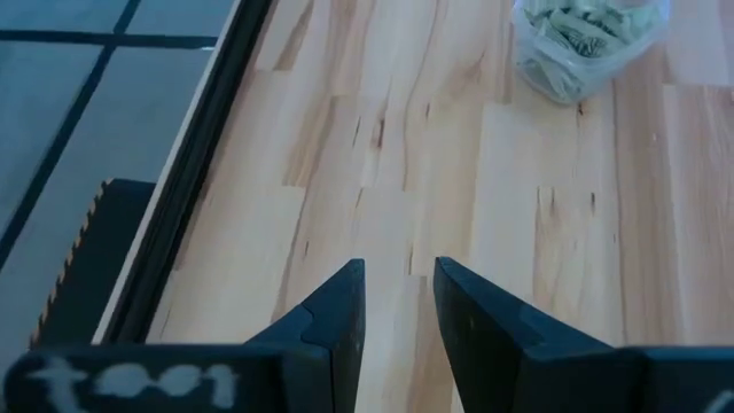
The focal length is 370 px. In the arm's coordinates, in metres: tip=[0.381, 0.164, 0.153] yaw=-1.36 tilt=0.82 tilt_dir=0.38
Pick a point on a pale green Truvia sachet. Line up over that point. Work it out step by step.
Pale green Truvia sachet: pixel (592, 28)
Where the gripper would land: (427, 340)
Gap right in the image ≈ 0.125 m
Gap up in the image ≈ 0.186 m
Image right, in the arm's axes = (cos(yaw), sin(yaw)) = (cos(-1.36), sin(-1.36)) = (0.209, -0.978)
Image up, in the arm's axes = (-sin(yaw), cos(yaw)) = (0.978, 0.209)
Move = gap right × image right + gap up × image up = 0.125 × (0.209, -0.978) + 0.186 × (0.978, 0.209) = (0.208, -0.083) m
New position = tip + move = (0.381, 0.164) + (0.208, -0.083) = (0.589, 0.081) m
Distance to move = √(0.208² + (-0.083)²) = 0.224 m
Already lined up (within 0.02 m)? 0.224 ≥ 0.02, so no
